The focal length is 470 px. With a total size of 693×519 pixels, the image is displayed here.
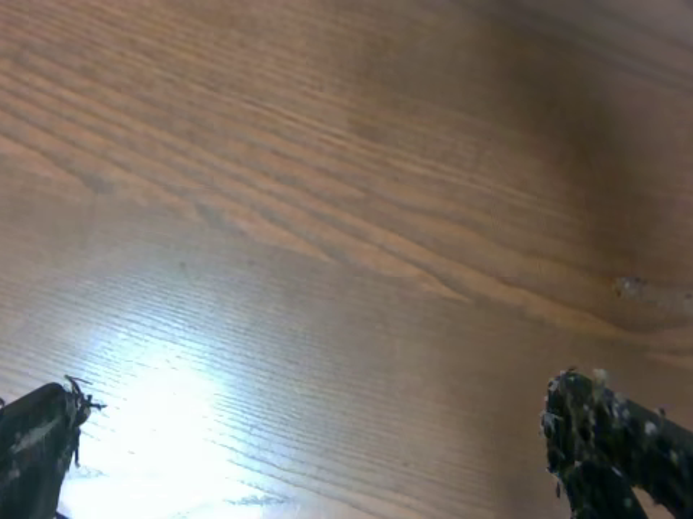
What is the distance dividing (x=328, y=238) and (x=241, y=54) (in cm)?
14.1

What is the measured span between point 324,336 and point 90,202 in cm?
19.0

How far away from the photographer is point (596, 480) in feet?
0.29

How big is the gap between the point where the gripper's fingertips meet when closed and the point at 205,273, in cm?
24.8

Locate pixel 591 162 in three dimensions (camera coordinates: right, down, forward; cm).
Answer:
(17.5, -7.0, 35.5)

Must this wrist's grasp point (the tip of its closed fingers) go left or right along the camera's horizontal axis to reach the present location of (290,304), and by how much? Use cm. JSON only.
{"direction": "left", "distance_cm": 3.1}

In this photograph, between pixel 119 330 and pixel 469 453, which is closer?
pixel 119 330

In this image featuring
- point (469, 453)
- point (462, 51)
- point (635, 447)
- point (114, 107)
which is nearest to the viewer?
point (635, 447)

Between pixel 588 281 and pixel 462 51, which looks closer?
pixel 462 51

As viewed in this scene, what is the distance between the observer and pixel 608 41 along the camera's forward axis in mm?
349

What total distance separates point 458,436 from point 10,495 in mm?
329

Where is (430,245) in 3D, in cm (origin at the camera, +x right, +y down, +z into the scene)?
(5.9, -1.0, 34.4)

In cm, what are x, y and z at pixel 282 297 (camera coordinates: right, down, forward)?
(-4.7, 2.7, 33.3)

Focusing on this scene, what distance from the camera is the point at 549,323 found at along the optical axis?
36.0cm

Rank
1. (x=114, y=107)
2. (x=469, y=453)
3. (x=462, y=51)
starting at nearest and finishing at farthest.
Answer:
1. (x=114, y=107)
2. (x=462, y=51)
3. (x=469, y=453)

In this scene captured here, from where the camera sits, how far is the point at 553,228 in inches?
13.97

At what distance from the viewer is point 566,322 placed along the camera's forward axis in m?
0.36

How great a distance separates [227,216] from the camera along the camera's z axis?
1.060 ft

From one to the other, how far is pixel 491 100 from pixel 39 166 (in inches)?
12.58

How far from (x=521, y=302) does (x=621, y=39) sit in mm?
200

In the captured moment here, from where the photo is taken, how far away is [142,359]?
0.32 meters

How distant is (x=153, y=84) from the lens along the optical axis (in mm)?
309

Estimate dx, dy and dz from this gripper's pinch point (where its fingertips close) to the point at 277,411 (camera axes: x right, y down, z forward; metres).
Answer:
(-0.041, 0.077, 0.244)

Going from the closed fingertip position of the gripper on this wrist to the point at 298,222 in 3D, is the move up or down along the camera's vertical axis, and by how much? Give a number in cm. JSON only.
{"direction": "up", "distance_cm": 6.0}

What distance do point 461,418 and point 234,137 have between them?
0.862 ft

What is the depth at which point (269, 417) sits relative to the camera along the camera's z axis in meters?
0.34

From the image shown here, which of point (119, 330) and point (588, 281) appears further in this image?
point (588, 281)
